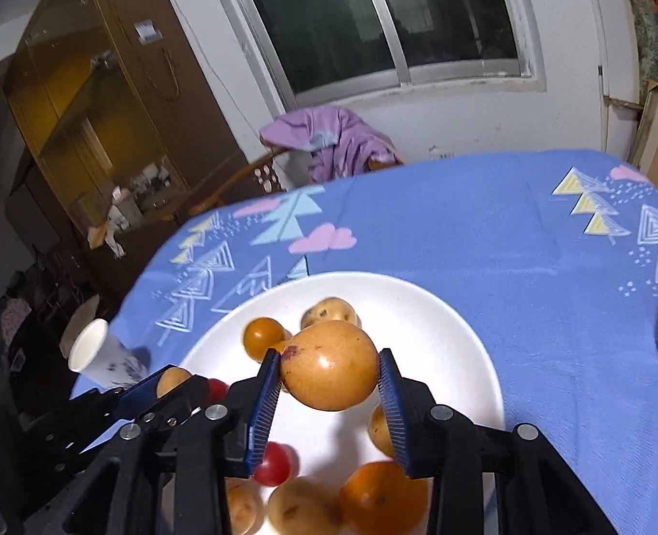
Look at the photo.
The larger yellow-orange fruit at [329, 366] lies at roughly 4 inches from the camera.
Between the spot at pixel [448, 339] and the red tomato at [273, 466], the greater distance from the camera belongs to the spot at pixel [448, 339].
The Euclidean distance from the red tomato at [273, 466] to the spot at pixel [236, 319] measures 6 inches.
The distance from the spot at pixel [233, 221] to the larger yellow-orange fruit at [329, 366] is 17 inches.
